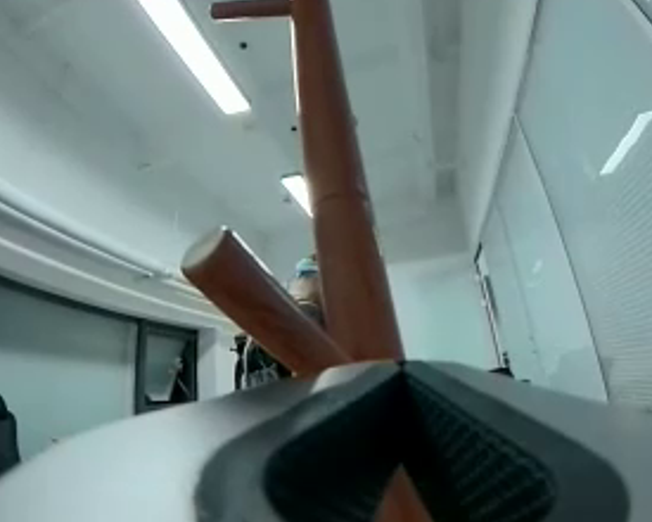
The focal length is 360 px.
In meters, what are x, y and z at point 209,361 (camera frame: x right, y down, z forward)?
(-1.334, 1.170, 4.179)

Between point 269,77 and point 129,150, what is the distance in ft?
4.751

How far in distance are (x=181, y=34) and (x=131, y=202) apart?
1.786 m

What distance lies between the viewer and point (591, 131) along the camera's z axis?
1.012 meters

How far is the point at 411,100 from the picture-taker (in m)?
2.920

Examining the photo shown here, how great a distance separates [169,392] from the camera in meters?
3.902

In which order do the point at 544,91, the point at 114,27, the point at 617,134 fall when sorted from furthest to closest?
the point at 114,27, the point at 544,91, the point at 617,134

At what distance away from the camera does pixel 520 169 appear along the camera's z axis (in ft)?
6.030

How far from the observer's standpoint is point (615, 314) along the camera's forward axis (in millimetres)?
1123

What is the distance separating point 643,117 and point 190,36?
2.046 metres

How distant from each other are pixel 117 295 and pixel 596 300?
11.129 feet

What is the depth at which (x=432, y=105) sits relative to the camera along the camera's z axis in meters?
2.972

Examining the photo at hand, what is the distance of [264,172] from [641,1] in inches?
138.76

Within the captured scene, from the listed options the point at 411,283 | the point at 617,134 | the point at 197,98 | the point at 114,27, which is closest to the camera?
the point at 617,134

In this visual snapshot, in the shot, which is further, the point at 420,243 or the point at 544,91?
the point at 420,243

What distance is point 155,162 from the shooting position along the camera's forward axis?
330.6 centimetres

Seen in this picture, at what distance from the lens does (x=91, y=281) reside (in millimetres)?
2739

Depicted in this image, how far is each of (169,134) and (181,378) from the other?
8.768 ft

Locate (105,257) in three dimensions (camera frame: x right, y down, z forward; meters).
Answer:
(-1.690, 0.023, 2.648)

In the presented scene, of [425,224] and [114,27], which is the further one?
[425,224]

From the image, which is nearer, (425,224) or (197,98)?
(197,98)

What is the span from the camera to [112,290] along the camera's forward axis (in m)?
2.948

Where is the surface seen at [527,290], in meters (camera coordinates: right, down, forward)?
(1.301, 0.236, 2.142)
